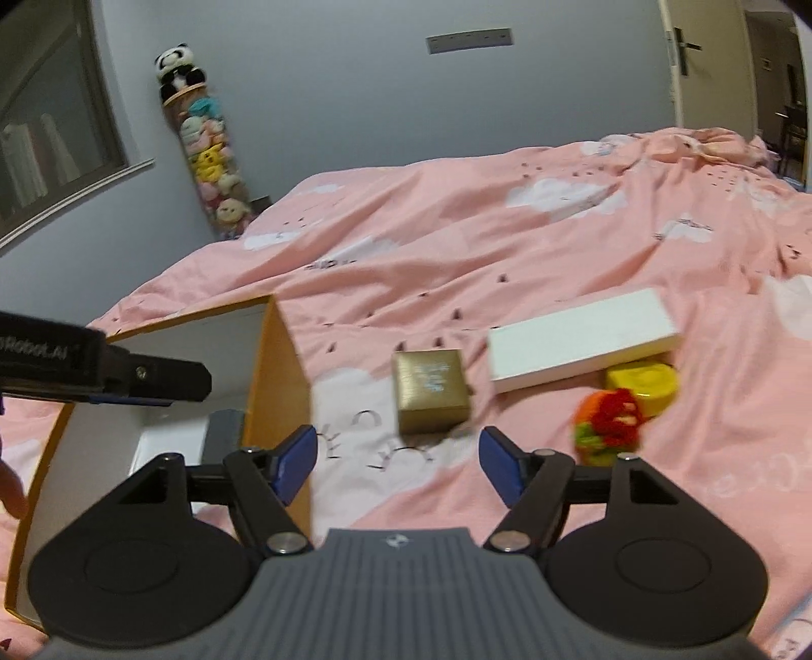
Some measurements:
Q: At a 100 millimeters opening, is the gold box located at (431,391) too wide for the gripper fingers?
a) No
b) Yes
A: a
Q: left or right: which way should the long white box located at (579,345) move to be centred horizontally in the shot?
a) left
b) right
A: a
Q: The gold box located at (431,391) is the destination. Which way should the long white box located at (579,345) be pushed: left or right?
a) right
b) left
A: b
